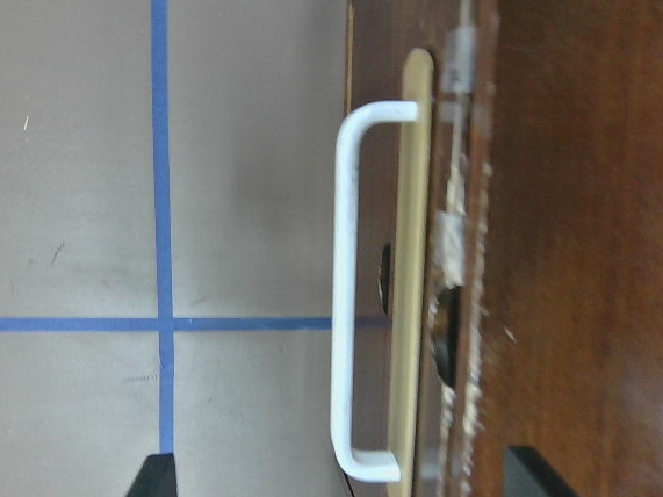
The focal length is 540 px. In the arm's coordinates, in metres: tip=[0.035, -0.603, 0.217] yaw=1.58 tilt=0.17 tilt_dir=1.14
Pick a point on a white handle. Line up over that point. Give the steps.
White handle: at (362, 465)
Going straight down, the gripper lands at: (265, 292)
Offset right in the picture ≈ 0.027 m
Offset up in the picture ≈ -0.044 m
Picture right, in the arm's axes = (cos(yaw), sin(yaw)) = (cos(1.58), sin(1.58)) = (-0.009, 1.000)
Picture up, in the arm's axes = (-sin(yaw), cos(yaw)) = (-1.000, -0.009)
Move = offset right × picture right + offset up × picture up = 0.027 × (-0.009, 1.000) + (-0.044) × (-1.000, -0.009) = (0.044, 0.027) m
Goal = tip + move = (0.035, -0.603) + (0.044, 0.027) = (0.079, -0.576) m
Length of the move = √(0.044² + 0.027²) = 0.052 m
Lined up to begin with (within 0.02 m)? 0.052 ≥ 0.02, so no
